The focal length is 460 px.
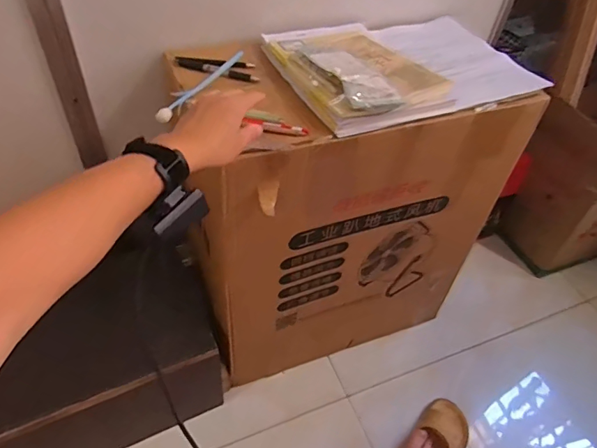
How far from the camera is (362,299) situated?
1.057 metres

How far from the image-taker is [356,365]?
1166 millimetres

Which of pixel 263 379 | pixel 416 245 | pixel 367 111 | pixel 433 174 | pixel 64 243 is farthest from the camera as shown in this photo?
pixel 263 379

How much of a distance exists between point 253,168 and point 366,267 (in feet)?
1.398

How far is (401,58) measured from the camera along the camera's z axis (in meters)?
0.763

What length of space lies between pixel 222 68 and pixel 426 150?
1.175ft

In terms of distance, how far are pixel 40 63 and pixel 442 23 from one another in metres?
0.750

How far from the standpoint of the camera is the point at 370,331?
1190 millimetres

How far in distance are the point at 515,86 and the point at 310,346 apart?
0.716 meters

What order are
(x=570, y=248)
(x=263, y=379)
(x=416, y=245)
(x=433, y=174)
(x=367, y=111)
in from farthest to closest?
(x=570, y=248) → (x=263, y=379) → (x=416, y=245) → (x=433, y=174) → (x=367, y=111)

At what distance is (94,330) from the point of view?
95.2 cm

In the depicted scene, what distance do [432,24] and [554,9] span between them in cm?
91.6

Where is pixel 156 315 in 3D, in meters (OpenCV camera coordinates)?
(-0.311, 0.201, 1.010)

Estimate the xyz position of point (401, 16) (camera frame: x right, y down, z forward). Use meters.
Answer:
(0.239, -0.480, 1.068)

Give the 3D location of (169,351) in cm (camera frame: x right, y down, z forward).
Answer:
(-28.4, 28.2, 101.9)

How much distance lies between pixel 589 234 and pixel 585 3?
62.0 cm

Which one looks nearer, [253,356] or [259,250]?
[259,250]

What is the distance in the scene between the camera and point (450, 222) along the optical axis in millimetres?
993

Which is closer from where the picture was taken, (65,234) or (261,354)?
(65,234)

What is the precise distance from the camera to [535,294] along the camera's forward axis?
151.2cm

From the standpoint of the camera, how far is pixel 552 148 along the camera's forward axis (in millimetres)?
1283

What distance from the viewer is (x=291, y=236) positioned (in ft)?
2.576
